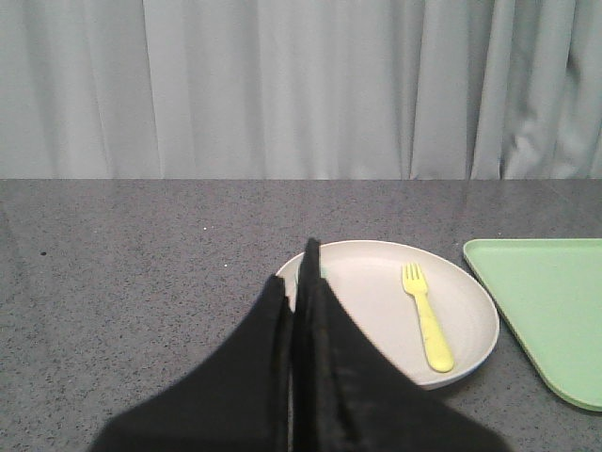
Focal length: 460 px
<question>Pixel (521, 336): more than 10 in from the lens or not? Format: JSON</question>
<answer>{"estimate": true}</answer>
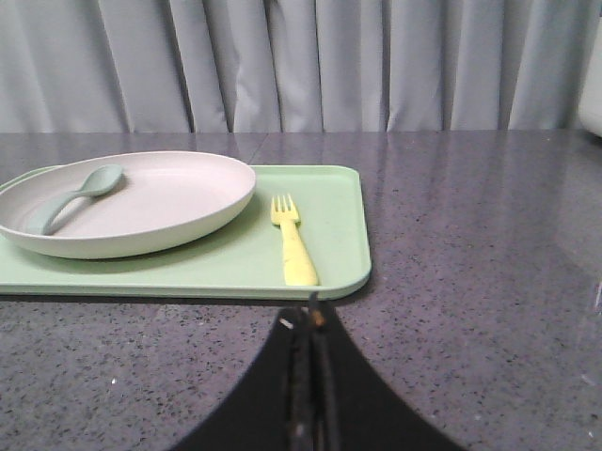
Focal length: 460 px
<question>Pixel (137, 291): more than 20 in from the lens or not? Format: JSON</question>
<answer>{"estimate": false}</answer>
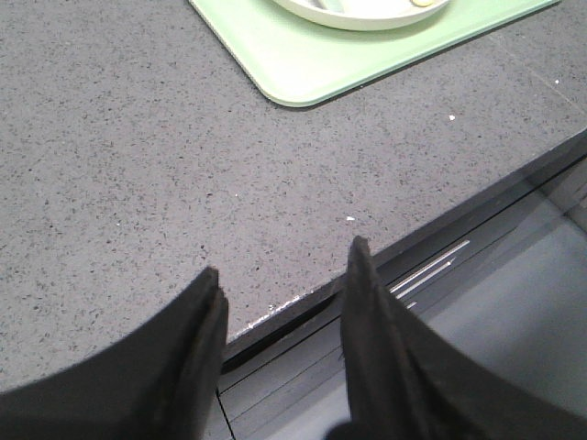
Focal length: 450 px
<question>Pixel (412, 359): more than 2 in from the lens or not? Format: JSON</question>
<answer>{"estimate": true}</answer>
